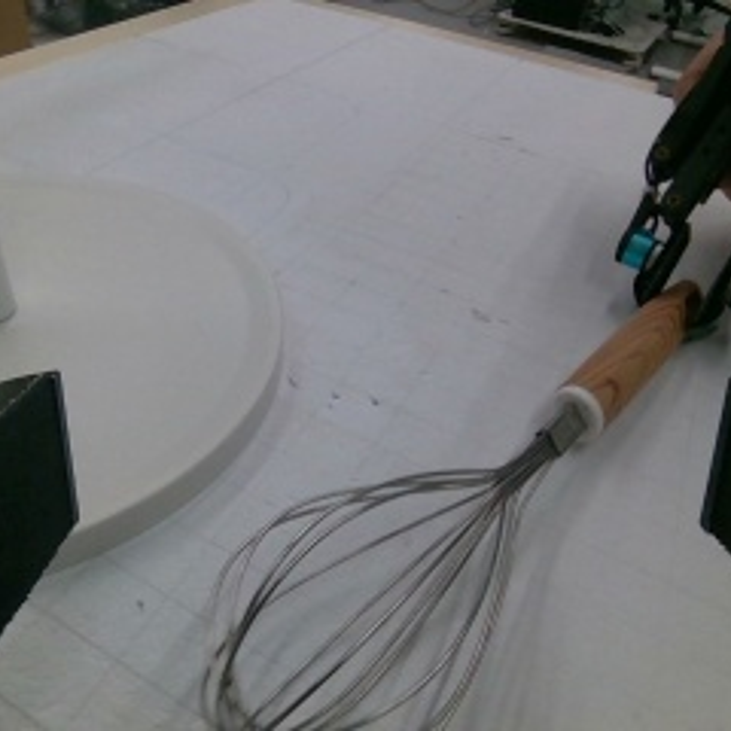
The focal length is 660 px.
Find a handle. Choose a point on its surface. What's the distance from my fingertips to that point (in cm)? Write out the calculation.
Where the fingertips would meet: at (379, 409), depth ≈ 11.4 cm
Handle: at (628, 351), depth ≈ 24.0 cm
Ahead = object depth - fingertip depth = 24.0 - 11.4 = 12.6 cm
Right of the fingertips ≈ 10.2 cm
Down from the fingertips ≈ -1.3 cm
Total distance = √(ahead² + right² + down²) = √(12.6² + 10.2² + (-1.3)²) = 16.3 cm
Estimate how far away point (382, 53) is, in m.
0.551
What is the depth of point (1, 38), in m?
1.775
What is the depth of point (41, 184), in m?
0.304
